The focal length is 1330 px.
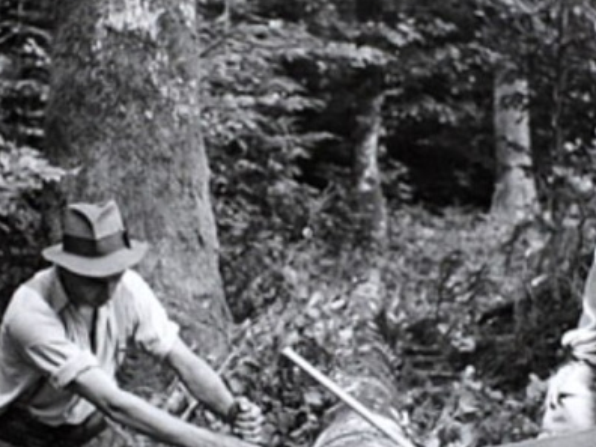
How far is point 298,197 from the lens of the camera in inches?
346

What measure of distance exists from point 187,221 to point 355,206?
12.0 ft

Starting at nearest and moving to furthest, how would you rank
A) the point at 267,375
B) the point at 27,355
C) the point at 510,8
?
the point at 27,355 → the point at 267,375 → the point at 510,8

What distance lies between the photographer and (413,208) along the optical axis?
10.2m

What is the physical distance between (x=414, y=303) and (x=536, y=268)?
2.71ft

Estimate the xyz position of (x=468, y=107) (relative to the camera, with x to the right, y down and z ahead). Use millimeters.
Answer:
(1218, -826, 9466)

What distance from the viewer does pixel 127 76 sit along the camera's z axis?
20.1ft

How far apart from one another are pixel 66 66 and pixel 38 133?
3.04 feet

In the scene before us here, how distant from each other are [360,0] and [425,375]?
14.7 feet

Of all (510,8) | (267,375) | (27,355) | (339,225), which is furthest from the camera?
(339,225)

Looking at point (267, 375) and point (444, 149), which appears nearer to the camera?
point (267, 375)

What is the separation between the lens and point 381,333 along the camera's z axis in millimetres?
6780

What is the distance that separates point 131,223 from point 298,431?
48.9 inches

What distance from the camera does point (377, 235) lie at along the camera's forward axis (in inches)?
370

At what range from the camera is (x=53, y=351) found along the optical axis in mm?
4364

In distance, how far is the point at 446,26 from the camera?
888cm

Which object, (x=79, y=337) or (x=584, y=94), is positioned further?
(x=584, y=94)

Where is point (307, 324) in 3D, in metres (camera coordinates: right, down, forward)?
(0.05, 0.48, 6.37)

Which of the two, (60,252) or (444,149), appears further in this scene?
(444,149)

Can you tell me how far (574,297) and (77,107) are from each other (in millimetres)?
2477

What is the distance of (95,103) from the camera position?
609cm

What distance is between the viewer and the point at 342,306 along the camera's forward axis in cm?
690

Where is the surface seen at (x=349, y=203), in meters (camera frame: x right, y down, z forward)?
(0.38, -0.14, 9.71)
